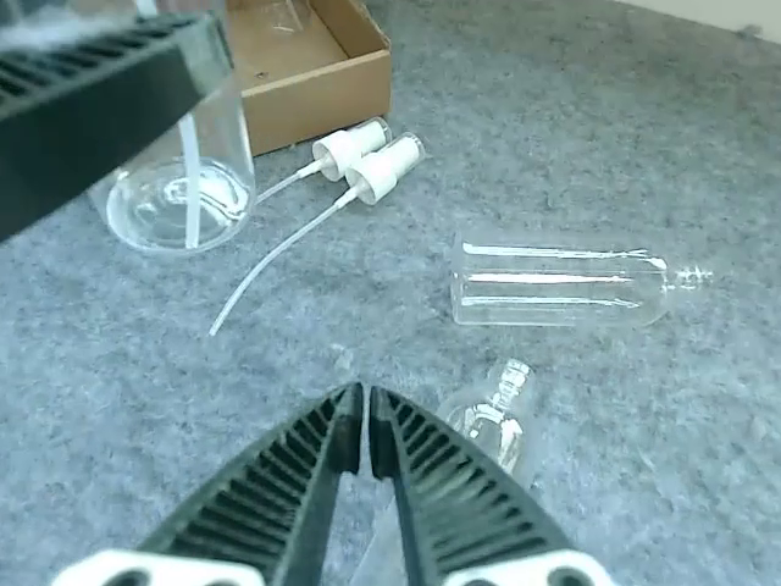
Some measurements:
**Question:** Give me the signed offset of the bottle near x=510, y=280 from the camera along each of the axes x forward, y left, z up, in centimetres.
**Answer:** (26.6, -5.1, 0.6)

